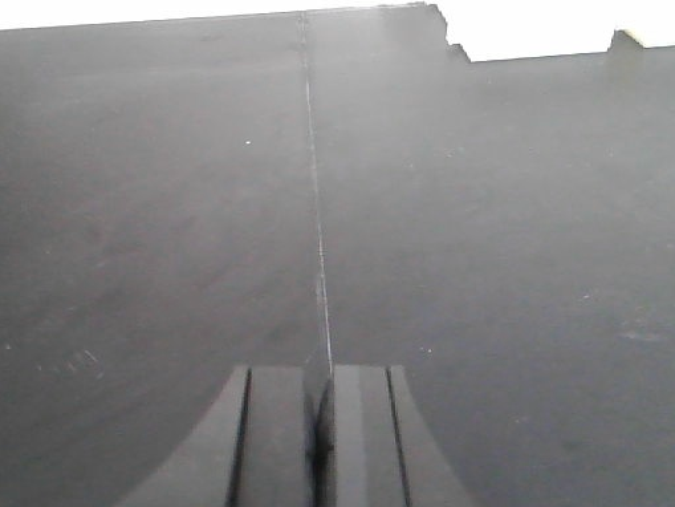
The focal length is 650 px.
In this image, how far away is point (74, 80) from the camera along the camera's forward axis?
2.034 feet

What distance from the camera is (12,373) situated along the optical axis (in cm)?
30.7

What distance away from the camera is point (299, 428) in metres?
0.095

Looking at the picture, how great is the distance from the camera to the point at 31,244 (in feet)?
1.300

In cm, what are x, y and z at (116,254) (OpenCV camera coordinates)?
(-13.1, 0.0, 38.5)

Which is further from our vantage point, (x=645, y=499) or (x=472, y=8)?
(x=472, y=8)

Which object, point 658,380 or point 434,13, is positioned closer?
point 658,380

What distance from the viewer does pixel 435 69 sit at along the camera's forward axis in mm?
604

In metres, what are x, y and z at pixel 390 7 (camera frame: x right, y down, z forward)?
(0.064, -0.296, 0.788)

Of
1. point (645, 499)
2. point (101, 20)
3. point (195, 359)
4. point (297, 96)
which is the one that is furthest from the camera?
point (101, 20)

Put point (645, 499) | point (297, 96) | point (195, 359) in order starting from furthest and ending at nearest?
1. point (297, 96)
2. point (195, 359)
3. point (645, 499)

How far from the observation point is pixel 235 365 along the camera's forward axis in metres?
0.306

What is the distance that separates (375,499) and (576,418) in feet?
0.722

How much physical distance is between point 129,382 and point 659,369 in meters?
0.239

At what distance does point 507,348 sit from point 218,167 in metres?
0.252

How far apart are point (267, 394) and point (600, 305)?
0.887 ft

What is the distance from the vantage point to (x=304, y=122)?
524mm

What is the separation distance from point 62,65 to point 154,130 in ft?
0.662

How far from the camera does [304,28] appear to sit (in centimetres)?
73.5

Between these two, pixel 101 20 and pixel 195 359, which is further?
pixel 101 20

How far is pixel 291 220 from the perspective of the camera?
407 millimetres

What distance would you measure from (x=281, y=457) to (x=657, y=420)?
236mm

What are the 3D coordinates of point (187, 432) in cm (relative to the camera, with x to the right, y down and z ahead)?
(-6.3, 7.5, 27.6)
